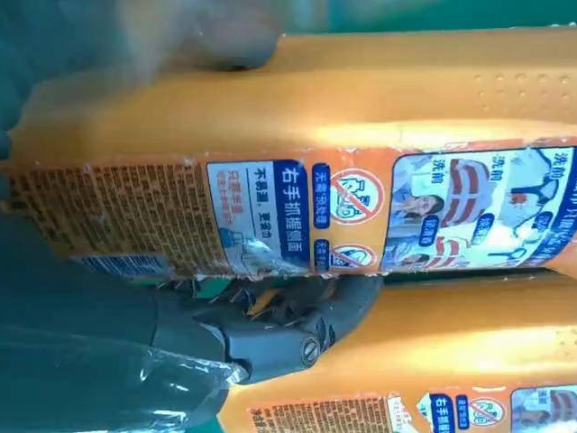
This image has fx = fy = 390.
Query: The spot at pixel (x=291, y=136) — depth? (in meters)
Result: Close to 0.083 m.
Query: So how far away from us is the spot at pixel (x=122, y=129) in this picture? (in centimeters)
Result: Its depth is about 8.5 cm.
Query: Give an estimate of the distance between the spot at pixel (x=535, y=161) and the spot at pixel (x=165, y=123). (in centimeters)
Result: Around 7.9 cm.
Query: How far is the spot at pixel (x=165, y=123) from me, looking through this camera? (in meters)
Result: Somewhere near 0.085 m.
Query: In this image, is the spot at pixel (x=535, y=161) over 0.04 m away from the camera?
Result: yes
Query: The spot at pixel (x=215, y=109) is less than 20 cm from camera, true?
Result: yes
